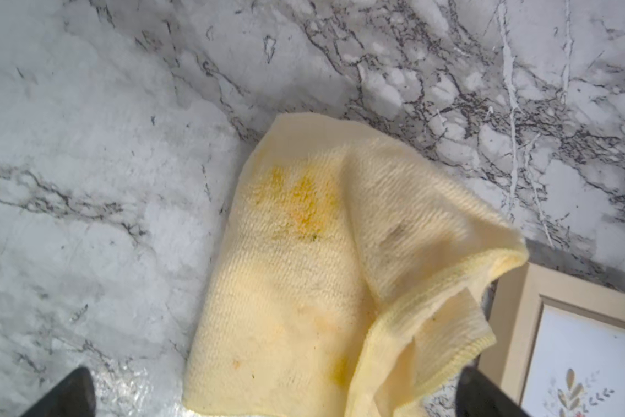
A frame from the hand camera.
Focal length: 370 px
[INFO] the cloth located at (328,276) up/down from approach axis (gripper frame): down: 38 millimetres
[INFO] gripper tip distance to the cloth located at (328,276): 96 millimetres
